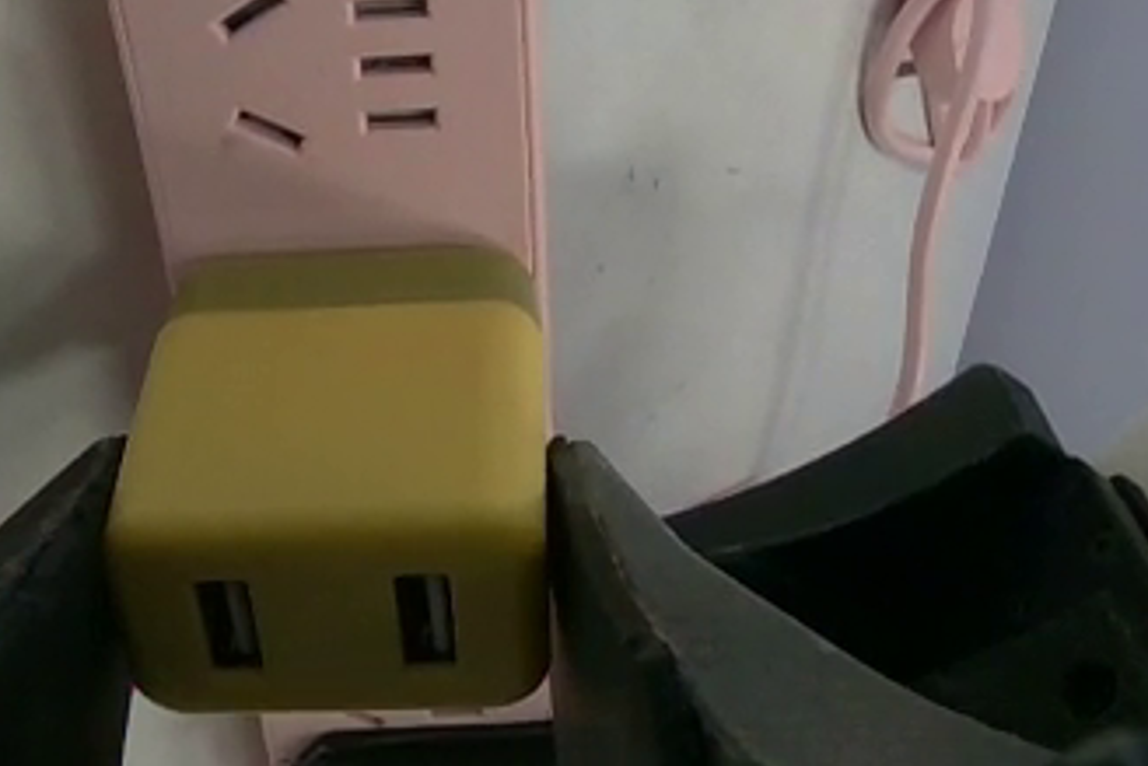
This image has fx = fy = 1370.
1. How wide do my fingers need to spread to hold the yellow USB plug?
around 1.5 inches
2. Compute the depth of the yellow USB plug in camera coordinates.
around 4.9 inches
3. How far is the pink power strip from where the picture was taken?
around 5.5 inches
